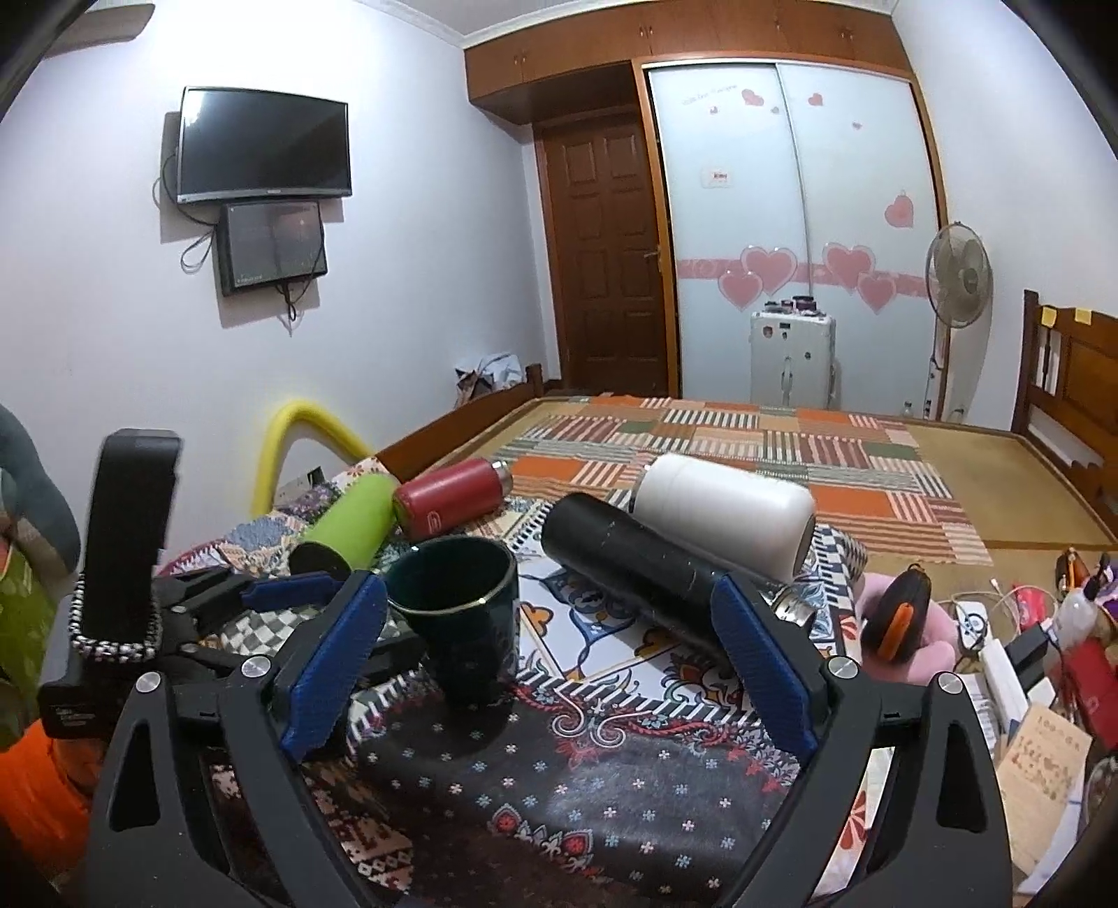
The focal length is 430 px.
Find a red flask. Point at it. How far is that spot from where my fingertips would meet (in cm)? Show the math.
Where the fingertips would meet: pixel (550, 582), depth ≈ 12.9 cm
Red flask: pixel (437, 502), depth ≈ 41.1 cm
Forward = object depth − fingertip depth = 41.1 − 12.9 = 28.2 cm
Right of the fingertips ≈ -10.7 cm
Down from the fingertips ≈ 0.1 cm
Straight-line distance = √(forward² + right² + down²) = √(28.2² + (-10.7)² + 0.1²) = 30.2 cm
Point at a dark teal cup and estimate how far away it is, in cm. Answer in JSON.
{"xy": [455, 591], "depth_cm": 24.9}
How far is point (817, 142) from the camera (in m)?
1.313
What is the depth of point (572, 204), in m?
2.536
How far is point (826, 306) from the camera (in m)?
1.658
